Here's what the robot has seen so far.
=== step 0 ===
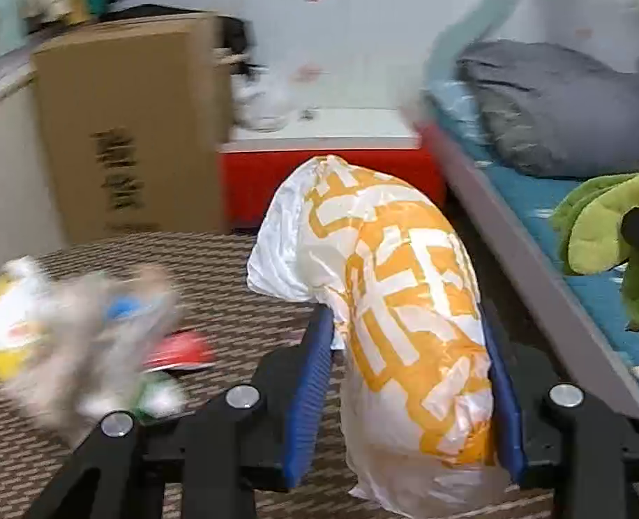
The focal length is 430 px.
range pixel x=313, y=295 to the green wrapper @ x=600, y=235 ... 14.2 centimetres
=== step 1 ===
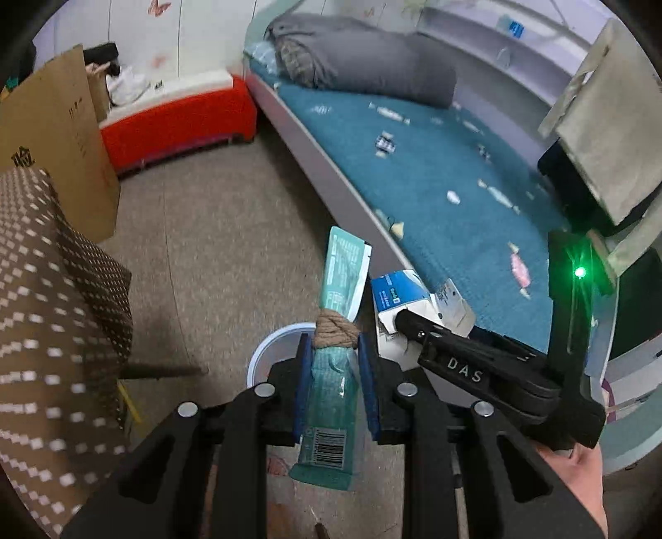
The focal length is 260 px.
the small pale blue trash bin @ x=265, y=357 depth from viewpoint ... 49.4 centimetres
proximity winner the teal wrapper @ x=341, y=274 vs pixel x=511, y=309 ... the teal wrapper @ x=341, y=274
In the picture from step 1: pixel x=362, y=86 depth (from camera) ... 81.6 centimetres
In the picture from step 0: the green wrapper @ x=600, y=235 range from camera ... 17.1 centimetres
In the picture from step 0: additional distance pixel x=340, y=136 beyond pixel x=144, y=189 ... 38.9 centimetres
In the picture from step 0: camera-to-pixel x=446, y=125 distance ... 145.7 centimetres
